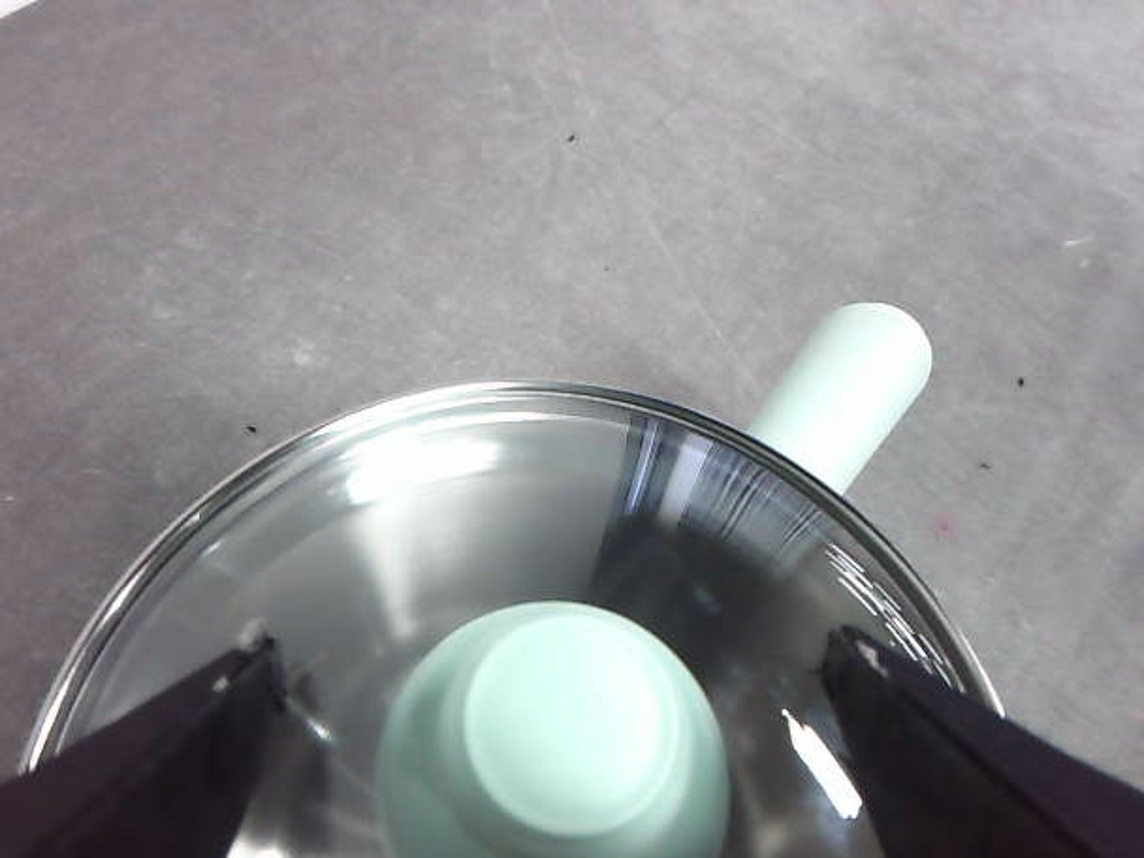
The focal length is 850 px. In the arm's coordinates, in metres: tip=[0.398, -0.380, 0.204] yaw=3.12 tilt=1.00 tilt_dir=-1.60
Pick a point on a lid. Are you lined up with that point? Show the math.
Lid: pixel (426, 512)
Spot straight below the gripper: (563, 657)
Offset right in the image ≈ -0.026 m
Offset up in the image ≈ 0.041 m
Image right, in the arm's axes = (cos(yaw), sin(yaw)) = (cos(3.12), sin(3.12)) = (-1.000, 0.022)
Image up, in the arm's axes = (-sin(yaw), cos(yaw)) = (-0.022, -1.000)
Move = offset right × image right + offset up × image up = -0.026 × (-1.000, 0.022) + 0.041 × (-0.022, -1.000) = (0.025, -0.042) m
Target = tip + move = (0.398, -0.380) + (0.025, -0.042) = (0.423, -0.422) m
Length of the move = √(0.025² + (-0.042)²) = 0.049 m
Lined up (within 0.02 m)? 0.049 ≥ 0.02, so no
